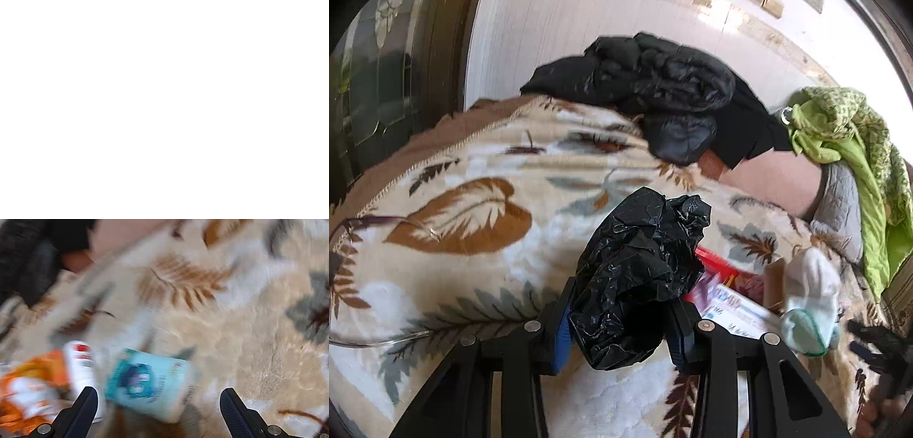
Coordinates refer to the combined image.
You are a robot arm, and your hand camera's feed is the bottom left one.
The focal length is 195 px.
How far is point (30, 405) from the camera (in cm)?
12.8
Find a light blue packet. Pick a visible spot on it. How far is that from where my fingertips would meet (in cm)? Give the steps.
Where the fingertips would meet: pixel (160, 391), depth: about 12.9 cm
Light blue packet: pixel (149, 382), depth: about 15.8 cm
Forward = object depth - fingertip depth = 15.8 - 12.9 = 2.9 cm
Right of the fingertips: about -0.8 cm
Down from the fingertips: about 0.0 cm
Straight-line distance = sqrt(forward^2 + right^2 + down^2) = sqrt(2.9^2 + (-0.8)^2 + 0.0^2) = 3.0 cm
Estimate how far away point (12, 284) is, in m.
0.44
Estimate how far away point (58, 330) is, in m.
0.33
